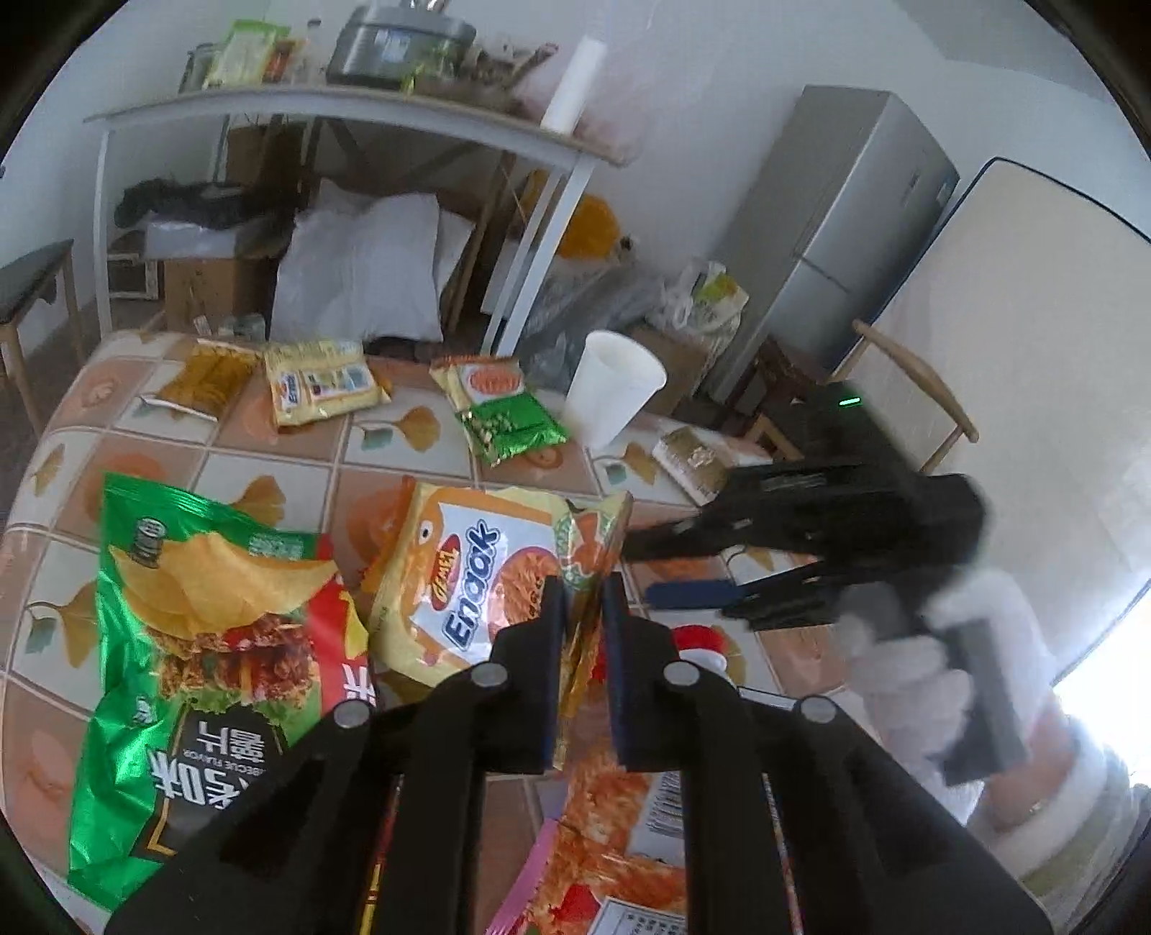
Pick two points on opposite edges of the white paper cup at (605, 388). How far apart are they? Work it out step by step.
Real span ≈ 6.3 cm
Edge pixels: (579, 363), (634, 415)
Span in the image = √((634 − 579)² + (415 − 363)²) = 76 px
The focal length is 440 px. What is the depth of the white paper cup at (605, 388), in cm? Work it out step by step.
Distance from the camera = focal length × real span ÷ span in the image = 440 × 6.3 ÷ 76 = 36.5 cm
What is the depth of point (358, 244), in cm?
100.2
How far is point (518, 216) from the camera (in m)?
1.319
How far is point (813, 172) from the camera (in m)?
1.262
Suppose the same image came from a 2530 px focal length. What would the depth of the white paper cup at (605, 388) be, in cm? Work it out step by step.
Distance from the camera = focal length × real span ÷ span in the image = 2530 × 6.3 ÷ 76 = 209.7 cm
